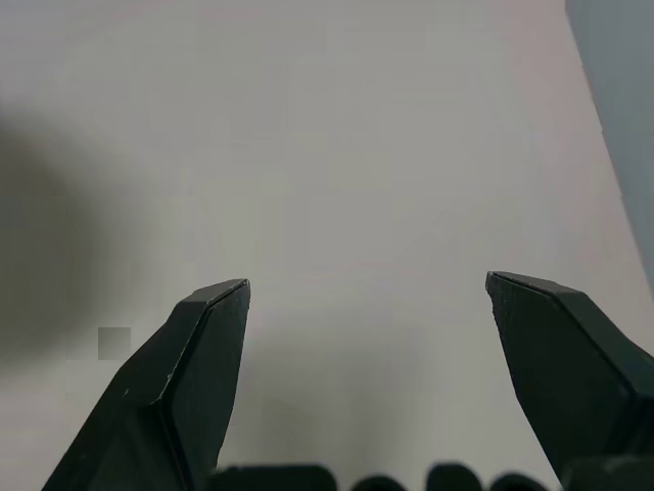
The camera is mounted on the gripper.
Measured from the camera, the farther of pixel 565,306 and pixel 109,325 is pixel 109,325.
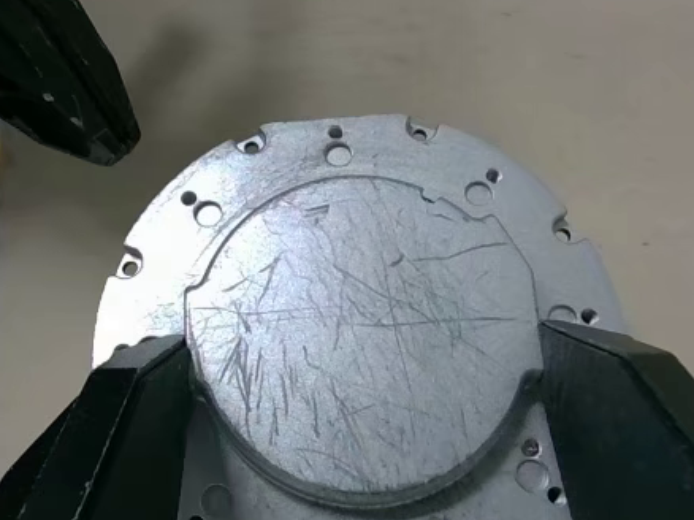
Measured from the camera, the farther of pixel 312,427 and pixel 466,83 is pixel 466,83.
